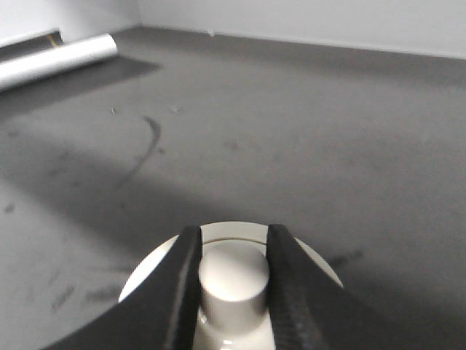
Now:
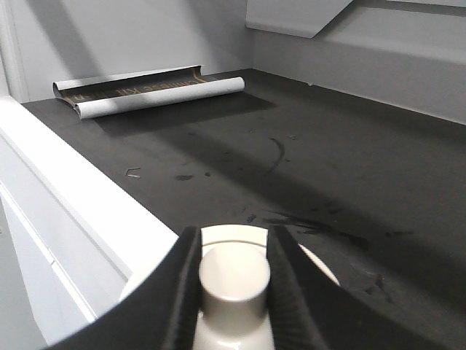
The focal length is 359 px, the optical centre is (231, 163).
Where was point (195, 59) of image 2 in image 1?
[51, 24]
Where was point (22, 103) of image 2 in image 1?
out of view
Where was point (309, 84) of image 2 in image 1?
[211, 34]
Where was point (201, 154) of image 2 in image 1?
[15, 168]
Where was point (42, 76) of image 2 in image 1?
out of view
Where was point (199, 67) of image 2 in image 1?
[58, 33]
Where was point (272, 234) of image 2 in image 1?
on the gripper
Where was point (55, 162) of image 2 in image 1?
out of view
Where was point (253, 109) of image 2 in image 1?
[127, 78]
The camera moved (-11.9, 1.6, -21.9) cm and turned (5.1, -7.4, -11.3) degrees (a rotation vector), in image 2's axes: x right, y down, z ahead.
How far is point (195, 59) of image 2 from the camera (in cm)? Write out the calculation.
Match in image 1: (51, 24)
Lens distortion: small
Corrected for the turn = (51, 24) rotated by (-5.1, 7.4, 11.3) degrees = (135, 40)
Parallax in x = 135 − 195 = -60 px
Pixels from centre = 135 − 231 = -96 px
Depth = (focal length × move right − pixels from centre × move ahead) / parallax = (359 × (-11.9) − (-96) × (-21.9)) / (-60) = (-4272.1 − 2102.4) / (-60) = -6374.5 / (-60) = 106.2 cm
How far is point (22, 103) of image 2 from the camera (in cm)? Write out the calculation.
Match in image 1: out of view, so can't triangulate
Depth ≈ 80.5 cm
